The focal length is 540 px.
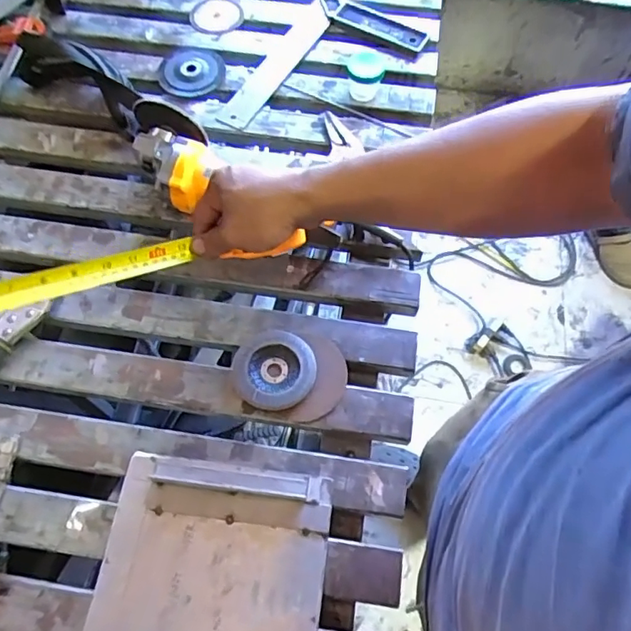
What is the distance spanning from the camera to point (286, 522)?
20.04 inches

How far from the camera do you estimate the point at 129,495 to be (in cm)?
51.9

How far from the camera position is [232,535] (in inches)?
19.82

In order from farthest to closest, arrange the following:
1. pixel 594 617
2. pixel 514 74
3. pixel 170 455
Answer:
pixel 514 74
pixel 170 455
pixel 594 617

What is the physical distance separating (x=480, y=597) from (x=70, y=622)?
0.371 meters

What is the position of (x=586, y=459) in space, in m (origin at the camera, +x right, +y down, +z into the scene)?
(0.142, 0.075, 0.281)

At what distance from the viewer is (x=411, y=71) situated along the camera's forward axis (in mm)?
778

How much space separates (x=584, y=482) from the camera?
0.891ft

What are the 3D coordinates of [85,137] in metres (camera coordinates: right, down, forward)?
(-0.306, -0.237, 0.715)

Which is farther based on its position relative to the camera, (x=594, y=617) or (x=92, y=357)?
(x=92, y=357)

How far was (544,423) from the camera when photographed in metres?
0.329

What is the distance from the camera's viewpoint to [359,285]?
2.052 ft

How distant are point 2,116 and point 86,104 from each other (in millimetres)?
125

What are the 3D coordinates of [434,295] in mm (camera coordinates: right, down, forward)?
(350, -60, 1582)

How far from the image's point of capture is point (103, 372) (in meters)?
0.568

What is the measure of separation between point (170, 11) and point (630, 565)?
0.909m

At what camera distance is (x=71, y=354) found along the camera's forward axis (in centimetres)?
57.7

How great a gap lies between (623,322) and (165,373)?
1441 mm

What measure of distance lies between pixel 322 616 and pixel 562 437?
1.028 ft

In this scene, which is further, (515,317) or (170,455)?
(515,317)

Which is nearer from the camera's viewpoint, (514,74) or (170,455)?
(170,455)

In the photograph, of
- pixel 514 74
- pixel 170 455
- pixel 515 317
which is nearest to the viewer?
pixel 170 455

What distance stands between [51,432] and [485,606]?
436mm
